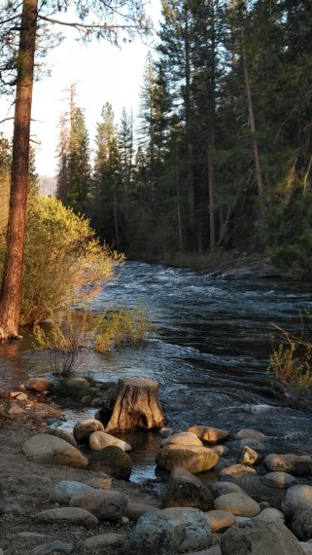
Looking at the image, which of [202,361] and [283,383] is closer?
[283,383]

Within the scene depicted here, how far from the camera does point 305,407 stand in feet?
25.7

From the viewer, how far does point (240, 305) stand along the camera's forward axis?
1769 centimetres

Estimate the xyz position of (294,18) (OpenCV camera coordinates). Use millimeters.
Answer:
(5439, -10120, 26047)

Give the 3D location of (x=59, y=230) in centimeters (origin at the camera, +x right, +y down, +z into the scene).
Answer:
(-199, -97, 1352)

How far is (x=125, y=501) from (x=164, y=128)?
40415 millimetres

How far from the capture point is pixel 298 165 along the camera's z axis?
26.9 metres

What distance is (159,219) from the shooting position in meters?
44.9

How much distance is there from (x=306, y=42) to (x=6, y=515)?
25701mm

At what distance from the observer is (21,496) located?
173 inches

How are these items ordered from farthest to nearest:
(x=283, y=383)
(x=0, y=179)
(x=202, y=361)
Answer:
(x=0, y=179)
(x=202, y=361)
(x=283, y=383)

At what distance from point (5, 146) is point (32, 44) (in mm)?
2051

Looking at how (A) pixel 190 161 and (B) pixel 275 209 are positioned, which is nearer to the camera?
(B) pixel 275 209

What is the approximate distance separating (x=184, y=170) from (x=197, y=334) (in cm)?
3034

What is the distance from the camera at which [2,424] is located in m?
6.55

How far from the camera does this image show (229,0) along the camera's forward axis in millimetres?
37295

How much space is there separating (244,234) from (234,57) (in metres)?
10.1

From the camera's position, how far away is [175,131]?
41622 millimetres

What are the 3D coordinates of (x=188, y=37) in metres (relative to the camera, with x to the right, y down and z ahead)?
(1.87, -14.07, 38.76)

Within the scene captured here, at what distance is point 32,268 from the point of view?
508 inches

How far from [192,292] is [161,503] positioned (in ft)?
56.3

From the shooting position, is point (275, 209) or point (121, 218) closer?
point (275, 209)

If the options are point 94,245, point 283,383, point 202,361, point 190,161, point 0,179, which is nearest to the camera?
point 283,383
